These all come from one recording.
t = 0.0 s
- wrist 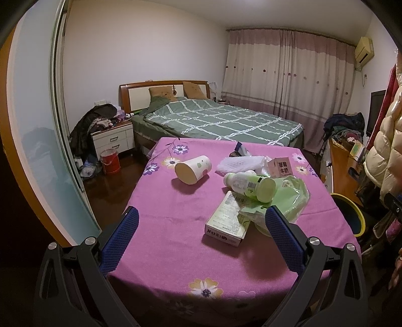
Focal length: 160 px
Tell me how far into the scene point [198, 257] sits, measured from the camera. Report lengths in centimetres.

24.7

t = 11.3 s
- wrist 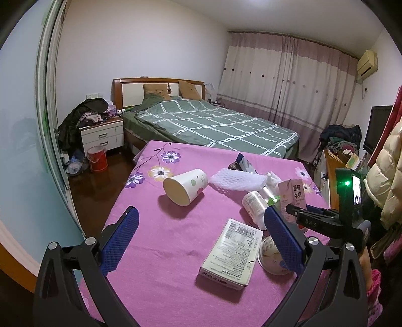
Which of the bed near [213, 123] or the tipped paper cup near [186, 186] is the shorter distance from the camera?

tipped paper cup

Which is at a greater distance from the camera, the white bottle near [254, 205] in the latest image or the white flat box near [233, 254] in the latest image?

white bottle

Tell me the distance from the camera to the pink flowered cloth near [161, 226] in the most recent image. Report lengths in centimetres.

28.4

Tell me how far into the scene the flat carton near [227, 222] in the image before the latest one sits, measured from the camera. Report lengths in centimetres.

28.0

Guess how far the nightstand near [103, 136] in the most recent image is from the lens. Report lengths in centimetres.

166.1

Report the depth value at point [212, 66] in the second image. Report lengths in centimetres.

303.6

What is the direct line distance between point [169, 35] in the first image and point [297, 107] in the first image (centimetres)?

288.1

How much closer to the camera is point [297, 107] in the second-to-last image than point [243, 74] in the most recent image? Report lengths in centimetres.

46.0

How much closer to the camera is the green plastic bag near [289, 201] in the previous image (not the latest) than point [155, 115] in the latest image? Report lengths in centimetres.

146.0

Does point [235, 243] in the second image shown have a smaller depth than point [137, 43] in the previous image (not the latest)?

Yes.

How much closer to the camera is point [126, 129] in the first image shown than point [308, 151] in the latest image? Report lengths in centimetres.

65.4

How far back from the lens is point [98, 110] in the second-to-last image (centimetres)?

160.1

